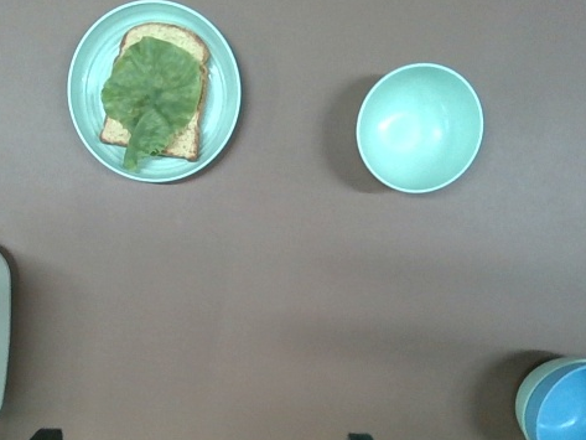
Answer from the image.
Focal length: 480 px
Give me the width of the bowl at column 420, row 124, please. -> 134 mm
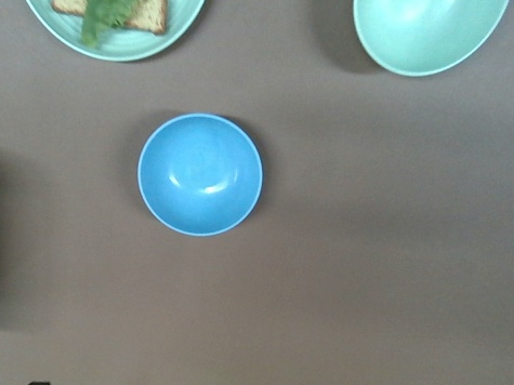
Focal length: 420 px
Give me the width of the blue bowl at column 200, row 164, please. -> 136 mm
